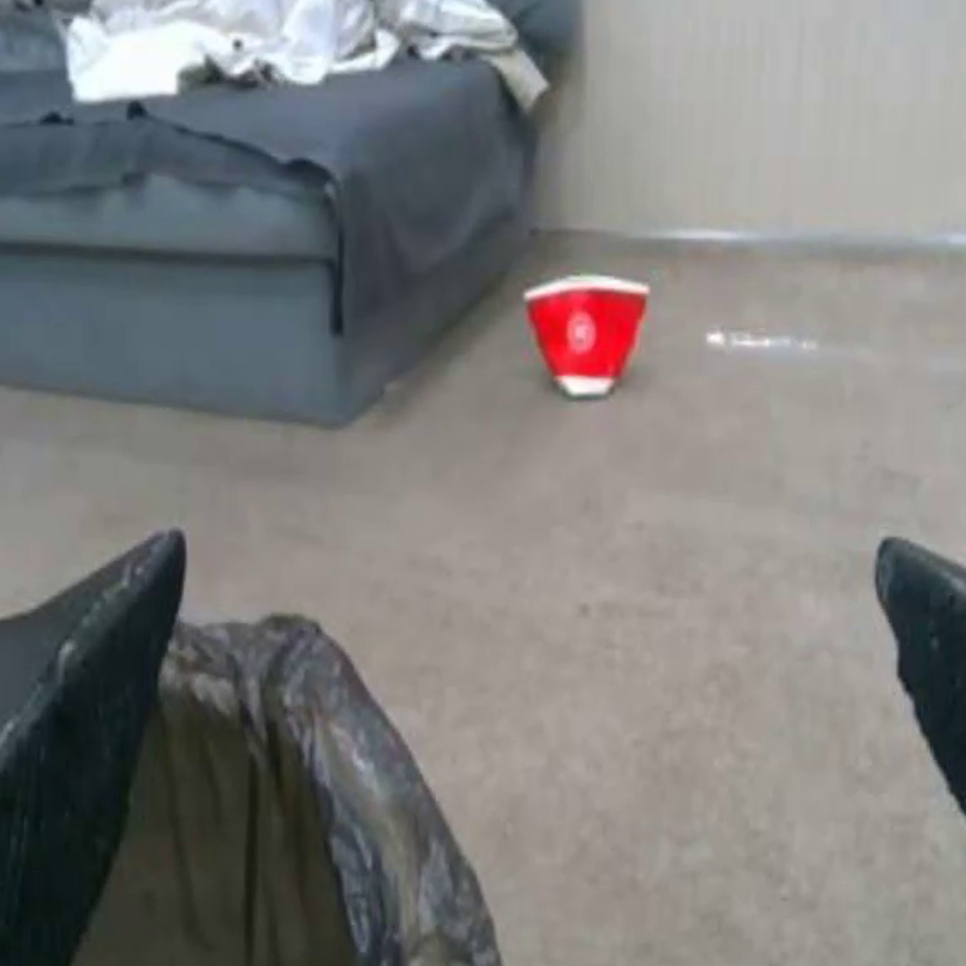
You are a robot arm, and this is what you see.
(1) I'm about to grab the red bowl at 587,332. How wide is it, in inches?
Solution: 5.0 inches
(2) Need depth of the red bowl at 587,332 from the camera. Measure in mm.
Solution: 1038 millimeters
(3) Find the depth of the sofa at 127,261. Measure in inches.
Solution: 42.7 inches
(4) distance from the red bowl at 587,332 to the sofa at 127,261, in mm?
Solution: 592 millimeters
